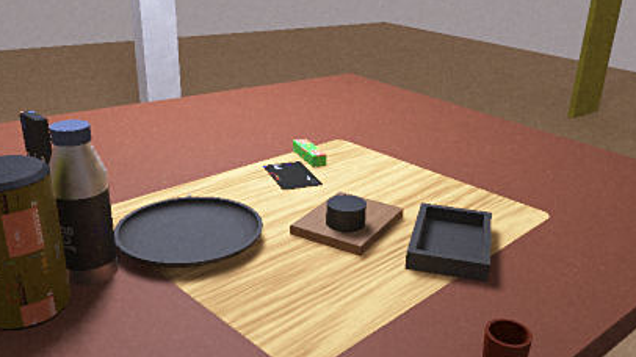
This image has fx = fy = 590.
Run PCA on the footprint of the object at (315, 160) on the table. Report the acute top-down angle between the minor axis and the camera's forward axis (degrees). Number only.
65

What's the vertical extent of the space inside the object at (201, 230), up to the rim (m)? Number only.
0.012

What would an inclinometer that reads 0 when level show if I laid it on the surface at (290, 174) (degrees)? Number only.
0

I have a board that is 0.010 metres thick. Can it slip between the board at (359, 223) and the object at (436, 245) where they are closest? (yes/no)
Yes.

